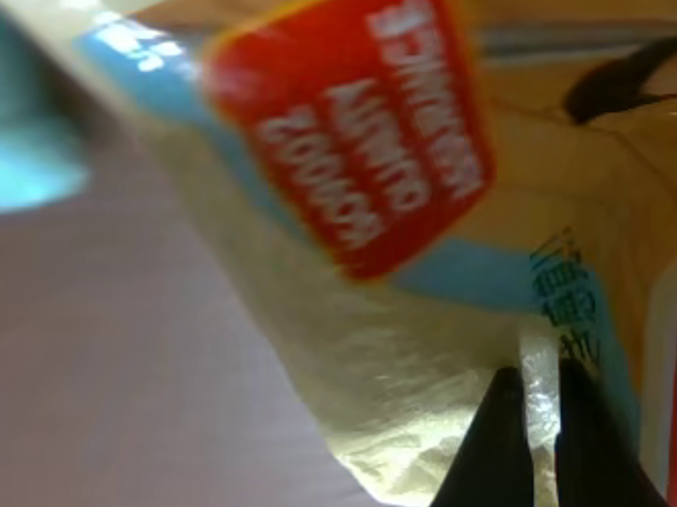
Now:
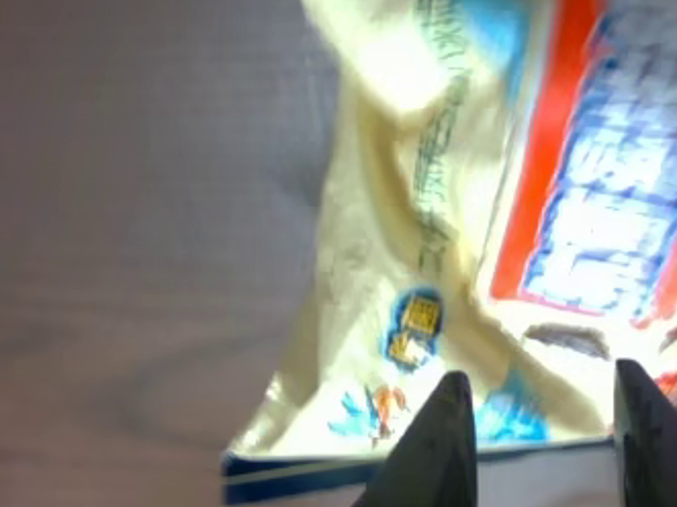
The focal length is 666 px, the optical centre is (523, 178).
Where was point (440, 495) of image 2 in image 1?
on the gripper
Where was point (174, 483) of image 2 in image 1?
out of view
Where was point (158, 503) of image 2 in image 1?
out of view
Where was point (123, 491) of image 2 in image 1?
out of view
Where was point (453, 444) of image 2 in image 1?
on the gripper
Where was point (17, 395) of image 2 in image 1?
out of view
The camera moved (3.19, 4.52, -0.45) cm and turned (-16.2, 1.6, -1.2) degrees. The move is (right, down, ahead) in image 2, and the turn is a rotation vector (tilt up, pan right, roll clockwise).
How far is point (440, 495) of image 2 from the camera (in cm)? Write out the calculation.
Same point in image 1: it moves with the camera, so can't triangulate
Depth by eye: about 6.5 cm
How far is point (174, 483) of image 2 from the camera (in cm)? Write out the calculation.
Same point in image 1: out of view, so can't triangulate
Depth by eye: about 26.4 cm
